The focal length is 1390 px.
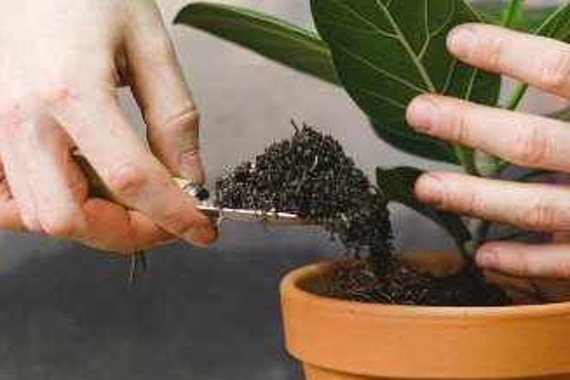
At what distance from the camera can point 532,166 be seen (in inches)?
29.0

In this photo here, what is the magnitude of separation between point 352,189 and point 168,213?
11 cm

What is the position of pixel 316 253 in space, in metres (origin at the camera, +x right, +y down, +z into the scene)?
(0.03, 0.05, 1.17)

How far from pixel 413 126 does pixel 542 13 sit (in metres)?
0.27

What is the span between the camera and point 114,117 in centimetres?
77

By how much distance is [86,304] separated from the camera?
1128 mm

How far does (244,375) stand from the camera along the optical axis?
119cm

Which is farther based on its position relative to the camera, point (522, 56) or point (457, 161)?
point (457, 161)

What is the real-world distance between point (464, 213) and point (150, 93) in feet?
0.64

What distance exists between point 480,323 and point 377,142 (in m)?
0.43

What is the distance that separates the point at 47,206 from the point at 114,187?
0.17 ft

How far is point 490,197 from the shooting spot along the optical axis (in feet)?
2.48

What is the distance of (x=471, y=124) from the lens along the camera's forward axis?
0.75m

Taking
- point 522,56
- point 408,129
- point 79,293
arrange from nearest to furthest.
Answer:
point 522,56 < point 408,129 < point 79,293

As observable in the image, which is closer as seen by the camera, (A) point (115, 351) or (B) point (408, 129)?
(B) point (408, 129)

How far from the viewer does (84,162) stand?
32.7 inches

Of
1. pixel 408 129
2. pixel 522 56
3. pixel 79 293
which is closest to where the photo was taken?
pixel 522 56

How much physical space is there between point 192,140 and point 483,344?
0.21 m

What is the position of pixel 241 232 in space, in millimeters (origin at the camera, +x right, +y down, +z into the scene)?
(-36, 35, 1158)

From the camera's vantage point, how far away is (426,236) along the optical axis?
1201 mm

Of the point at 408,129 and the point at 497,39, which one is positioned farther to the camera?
the point at 408,129

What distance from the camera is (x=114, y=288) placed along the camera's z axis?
3.71 ft

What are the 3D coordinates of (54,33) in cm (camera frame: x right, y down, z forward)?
(-13, -9, 79)
